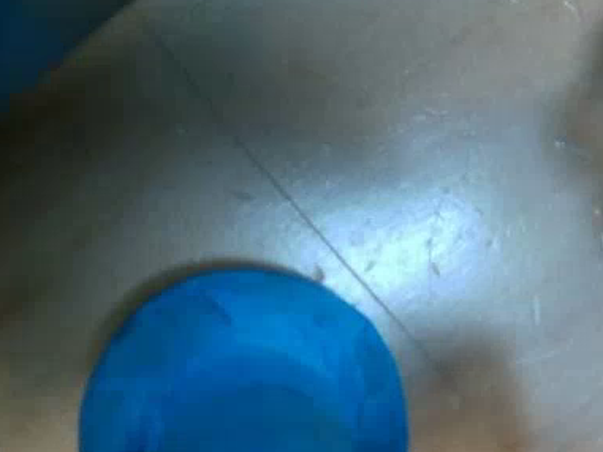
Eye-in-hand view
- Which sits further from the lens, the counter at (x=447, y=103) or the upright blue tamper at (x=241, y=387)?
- the counter
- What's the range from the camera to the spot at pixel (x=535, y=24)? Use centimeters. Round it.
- approx. 16 cm
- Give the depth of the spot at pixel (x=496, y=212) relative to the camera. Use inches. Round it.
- approx. 6 in
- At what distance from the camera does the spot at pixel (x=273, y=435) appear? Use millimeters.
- approx. 96 mm
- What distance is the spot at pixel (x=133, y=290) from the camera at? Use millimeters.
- approx. 154 mm
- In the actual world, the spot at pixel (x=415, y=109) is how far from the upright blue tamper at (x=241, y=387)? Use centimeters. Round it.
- approx. 6 cm
